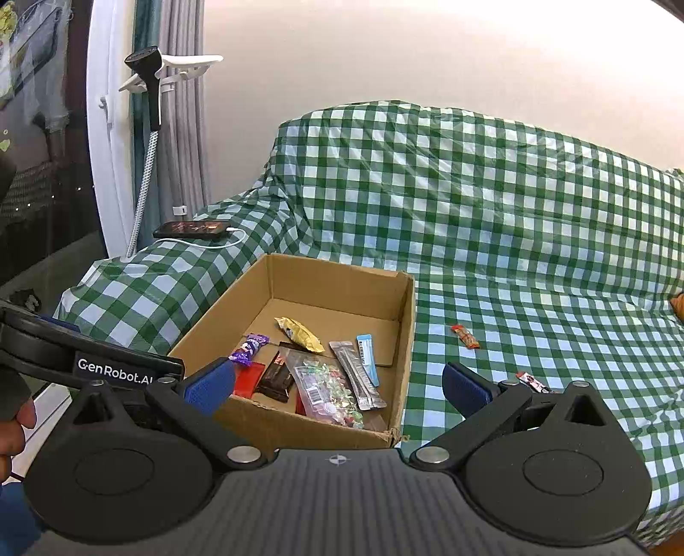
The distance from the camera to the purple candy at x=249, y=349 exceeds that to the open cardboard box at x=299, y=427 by 19.0 cm.
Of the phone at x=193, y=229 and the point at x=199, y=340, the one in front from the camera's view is the point at x=199, y=340.
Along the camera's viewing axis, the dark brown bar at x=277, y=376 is 44.5 cm out.
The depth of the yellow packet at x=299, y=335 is 51.2 cm.
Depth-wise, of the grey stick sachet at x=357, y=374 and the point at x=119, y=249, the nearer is the grey stick sachet at x=357, y=374.
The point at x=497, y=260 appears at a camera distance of 77.2 cm.
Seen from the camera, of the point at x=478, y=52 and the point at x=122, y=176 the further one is the point at x=122, y=176.
